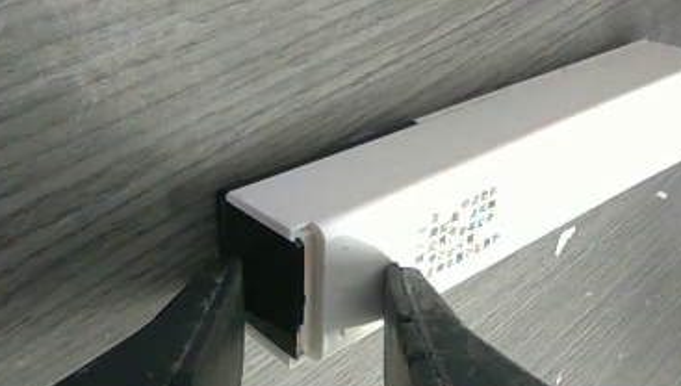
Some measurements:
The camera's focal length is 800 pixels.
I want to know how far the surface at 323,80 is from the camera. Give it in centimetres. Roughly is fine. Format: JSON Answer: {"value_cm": 16}
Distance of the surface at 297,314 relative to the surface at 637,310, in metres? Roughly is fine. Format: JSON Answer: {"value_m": 0.22}
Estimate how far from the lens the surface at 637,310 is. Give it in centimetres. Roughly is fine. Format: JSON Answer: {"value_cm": 32}
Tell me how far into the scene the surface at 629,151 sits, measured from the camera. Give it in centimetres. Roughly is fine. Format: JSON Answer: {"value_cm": 20}
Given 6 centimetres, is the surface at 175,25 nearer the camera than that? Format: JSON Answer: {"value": false}
